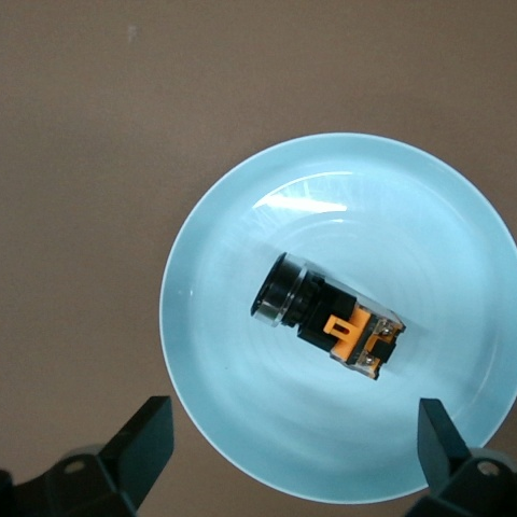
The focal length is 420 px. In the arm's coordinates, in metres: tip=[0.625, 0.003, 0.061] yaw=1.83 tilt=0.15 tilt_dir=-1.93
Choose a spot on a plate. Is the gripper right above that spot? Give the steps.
Plate: pixel (366, 207)
Going straight down, the gripper lands at: (316, 377)
Gap right in the picture ~ 0.029 m
Gap up in the picture ~ 0.091 m
Picture right, in the arm's axes = (cos(yaw), sin(yaw)) = (cos(1.83), sin(1.83)) = (-0.256, 0.967)
Picture up, in the arm's axes = (-sin(yaw), cos(yaw)) = (-0.967, -0.256)
Move = gap right * picture right + gap up * picture up = 0.029 * (-0.256, 0.967) + 0.091 * (-0.967, -0.256) = (-0.095, 0.005) m
Target = tip + move = (0.625, 0.003) + (-0.095, 0.005) = (0.530, 0.008) m
Length of the move = sqrt((-0.095)**2 + 0.005**2) = 0.095 m
Lined up (within 0.02 m)? 0.095 >= 0.02, so no
